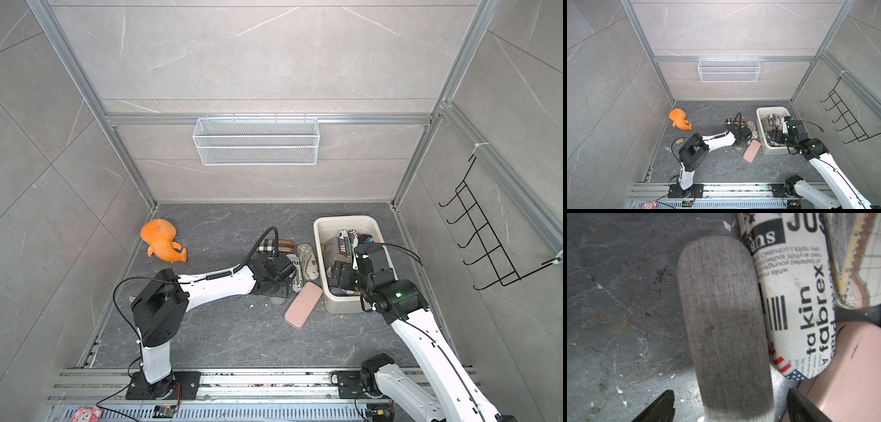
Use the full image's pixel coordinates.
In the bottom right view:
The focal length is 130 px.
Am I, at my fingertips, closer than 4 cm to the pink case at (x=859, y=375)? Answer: nope
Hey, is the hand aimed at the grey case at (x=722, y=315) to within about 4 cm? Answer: nope
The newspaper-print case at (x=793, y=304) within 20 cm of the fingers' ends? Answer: yep
